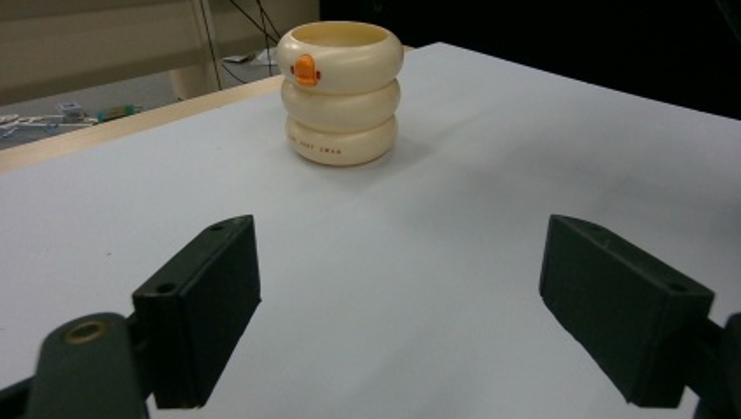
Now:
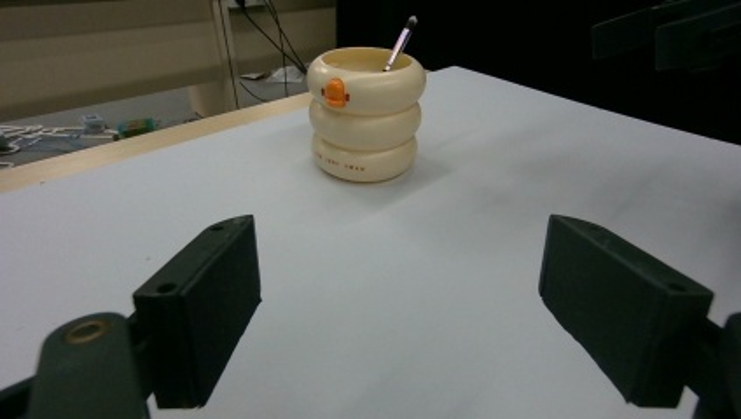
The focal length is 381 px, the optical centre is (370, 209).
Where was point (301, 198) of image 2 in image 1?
[275, 184]
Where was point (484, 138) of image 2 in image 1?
[469, 117]
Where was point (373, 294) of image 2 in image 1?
[349, 284]
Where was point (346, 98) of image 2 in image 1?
[317, 76]
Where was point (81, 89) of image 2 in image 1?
[54, 76]
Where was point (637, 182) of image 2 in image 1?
[626, 158]
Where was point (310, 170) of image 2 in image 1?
[285, 154]
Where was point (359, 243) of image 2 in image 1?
[335, 231]
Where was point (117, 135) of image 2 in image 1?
[97, 122]
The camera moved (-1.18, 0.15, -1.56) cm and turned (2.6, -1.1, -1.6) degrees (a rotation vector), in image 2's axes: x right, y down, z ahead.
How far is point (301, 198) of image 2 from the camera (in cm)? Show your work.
In image 1: (275, 184)
Lens distortion: small
Corrected for the turn = (275, 184) rotated by (-2.6, 1.1, 1.6) degrees = (283, 199)
Shift in x = 283 − 301 = -18 px
Pixels from centre = 283 − 370 = -87 px
Depth = (focal length × move right − pixels from centre × move ahead) / shift = (381 × (-1.18) − (-87) × (-1.56)) / (-18) = (-449.58 − 135.72) / (-18) = -585.3 / (-18) = 32.5 cm
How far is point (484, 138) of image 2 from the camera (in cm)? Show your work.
In image 1: (469, 117)
Lens distortion: small
Corrected for the turn = (469, 117) rotated by (-2.6, 1.1, 1.6) degrees = (478, 138)
Shift in x = 478 − 484 = -6 px, too small to triangulate
Estimated depth ≈ 43.9 cm
